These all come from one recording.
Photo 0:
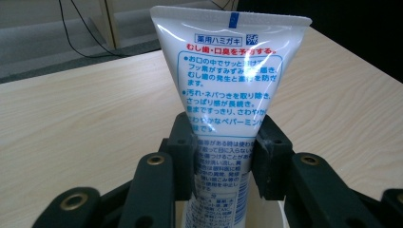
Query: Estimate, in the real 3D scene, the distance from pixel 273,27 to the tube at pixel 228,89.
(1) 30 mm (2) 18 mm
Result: (1) 30 mm
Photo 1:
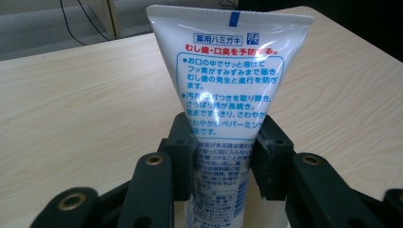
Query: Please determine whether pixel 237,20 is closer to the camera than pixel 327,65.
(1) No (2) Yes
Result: (2) Yes
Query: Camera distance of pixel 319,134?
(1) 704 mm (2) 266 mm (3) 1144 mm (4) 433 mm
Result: (2) 266 mm
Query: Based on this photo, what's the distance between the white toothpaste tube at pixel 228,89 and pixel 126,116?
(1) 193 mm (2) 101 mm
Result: (1) 193 mm
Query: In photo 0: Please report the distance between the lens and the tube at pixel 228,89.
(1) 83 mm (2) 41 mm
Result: (1) 83 mm
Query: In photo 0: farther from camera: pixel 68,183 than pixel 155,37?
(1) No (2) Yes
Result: (1) No
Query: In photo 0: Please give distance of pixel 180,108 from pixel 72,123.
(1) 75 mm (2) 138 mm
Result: (2) 138 mm
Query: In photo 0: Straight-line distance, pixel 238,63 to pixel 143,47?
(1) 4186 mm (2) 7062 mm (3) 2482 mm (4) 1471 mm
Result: (4) 1471 mm
